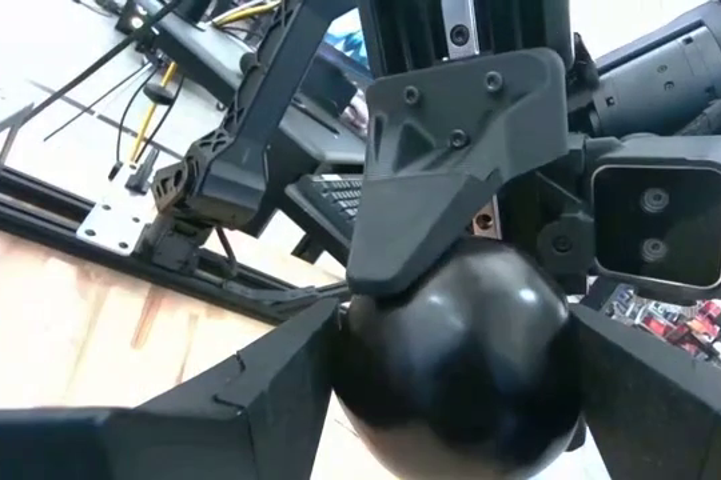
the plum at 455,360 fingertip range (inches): 1.1
